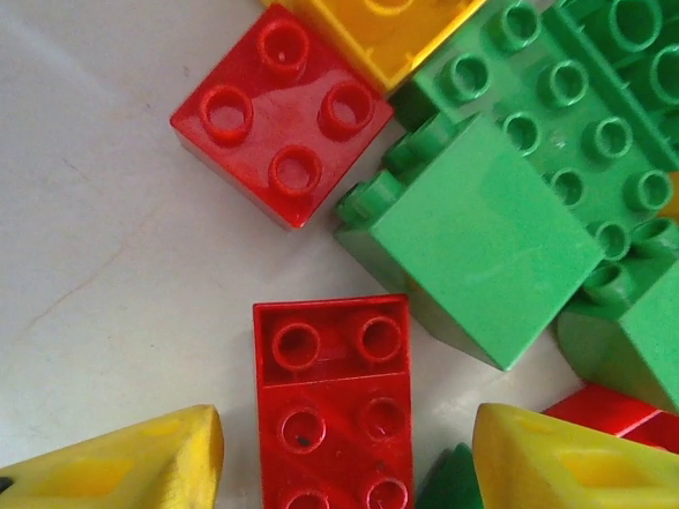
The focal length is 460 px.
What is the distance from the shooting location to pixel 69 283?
96 millimetres

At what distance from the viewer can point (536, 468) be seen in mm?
65

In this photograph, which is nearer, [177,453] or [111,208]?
[177,453]

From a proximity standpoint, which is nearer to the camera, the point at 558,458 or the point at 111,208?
the point at 558,458

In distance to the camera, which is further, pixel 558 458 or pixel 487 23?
pixel 487 23

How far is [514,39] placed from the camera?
9.2 centimetres

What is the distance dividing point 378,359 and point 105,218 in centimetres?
6.5

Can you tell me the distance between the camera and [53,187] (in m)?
0.095

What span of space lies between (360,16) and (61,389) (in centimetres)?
9.9

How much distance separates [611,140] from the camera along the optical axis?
0.101 meters

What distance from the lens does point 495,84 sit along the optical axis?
0.094m

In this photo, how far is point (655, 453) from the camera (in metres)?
0.068

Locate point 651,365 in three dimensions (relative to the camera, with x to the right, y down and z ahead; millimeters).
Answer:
(65, 23, 93)

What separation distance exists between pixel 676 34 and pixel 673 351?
0.072m

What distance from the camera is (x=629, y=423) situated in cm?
10.3

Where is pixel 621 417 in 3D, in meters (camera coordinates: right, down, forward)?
(0.067, 0.038, 0.105)

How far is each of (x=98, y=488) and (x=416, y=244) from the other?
0.066m

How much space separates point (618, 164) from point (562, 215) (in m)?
0.029

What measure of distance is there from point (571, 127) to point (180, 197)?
87 mm

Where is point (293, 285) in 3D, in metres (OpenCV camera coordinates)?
(-0.011, 0.007, 0.107)

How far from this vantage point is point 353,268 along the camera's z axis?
11.0cm
